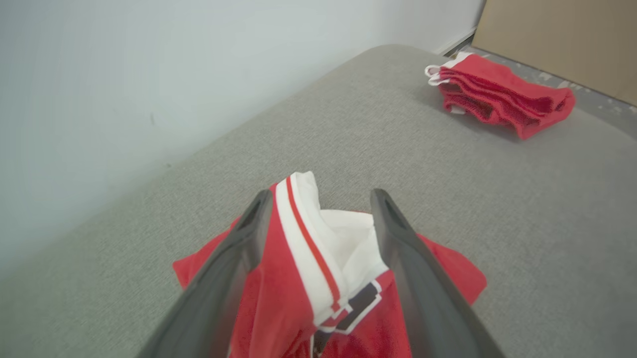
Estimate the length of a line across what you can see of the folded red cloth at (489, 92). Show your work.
True size ≈ 17.5 cm
Opposite edges: (425, 68), (562, 120)
Size in pixels = √((562 - 425)² + (120 - 68)²) = 147 px
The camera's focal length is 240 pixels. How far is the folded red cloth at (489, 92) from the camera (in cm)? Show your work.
Distance = focal length × true size / size in pixels = 240 × 17.5 / 147 = 28.6 cm
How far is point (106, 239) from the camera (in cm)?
25.5
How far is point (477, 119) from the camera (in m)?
0.313
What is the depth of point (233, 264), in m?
0.073
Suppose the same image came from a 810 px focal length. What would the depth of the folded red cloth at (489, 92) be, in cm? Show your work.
Distance = focal length × true size / size in pixels = 810 × 17.5 / 147 = 96.4 cm
